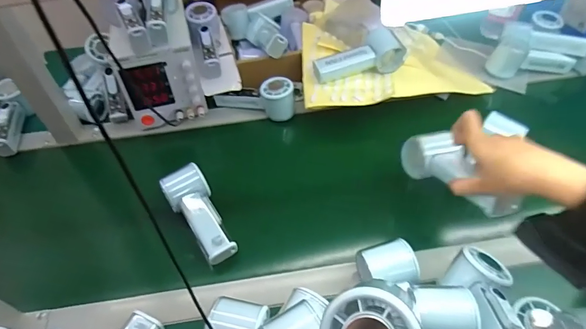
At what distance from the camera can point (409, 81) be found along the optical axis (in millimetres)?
655

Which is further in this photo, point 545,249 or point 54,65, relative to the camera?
point 54,65

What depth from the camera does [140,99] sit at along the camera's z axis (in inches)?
23.89

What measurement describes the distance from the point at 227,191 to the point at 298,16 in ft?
1.326

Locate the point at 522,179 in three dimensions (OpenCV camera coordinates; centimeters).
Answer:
(21.2, 1.4, 35.0)

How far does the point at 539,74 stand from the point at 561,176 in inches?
21.87

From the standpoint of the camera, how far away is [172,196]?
1.684 feet

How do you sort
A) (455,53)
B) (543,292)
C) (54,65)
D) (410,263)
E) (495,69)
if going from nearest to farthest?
1. (410,263)
2. (543,292)
3. (54,65)
4. (495,69)
5. (455,53)

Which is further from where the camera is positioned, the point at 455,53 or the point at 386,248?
the point at 455,53

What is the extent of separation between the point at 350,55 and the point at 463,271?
15.15 inches

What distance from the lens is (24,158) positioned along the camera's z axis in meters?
0.663

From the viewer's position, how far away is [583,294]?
0.447 m

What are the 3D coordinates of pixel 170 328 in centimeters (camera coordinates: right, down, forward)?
(-14.6, 19.4, 42.9)

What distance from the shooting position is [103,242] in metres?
0.985

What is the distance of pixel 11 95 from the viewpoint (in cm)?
67.1

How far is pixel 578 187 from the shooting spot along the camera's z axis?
0.308 m

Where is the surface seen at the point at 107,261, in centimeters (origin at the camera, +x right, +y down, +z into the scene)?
(-50.5, 26.3, 97.8)

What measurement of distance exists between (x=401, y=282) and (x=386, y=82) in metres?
0.352

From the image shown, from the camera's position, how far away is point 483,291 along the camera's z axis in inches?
15.28

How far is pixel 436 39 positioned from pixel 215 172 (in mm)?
581

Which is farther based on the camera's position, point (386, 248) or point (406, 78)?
point (406, 78)

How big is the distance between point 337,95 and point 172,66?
272 mm

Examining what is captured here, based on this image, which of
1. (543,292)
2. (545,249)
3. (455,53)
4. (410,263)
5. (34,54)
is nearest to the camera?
(545,249)
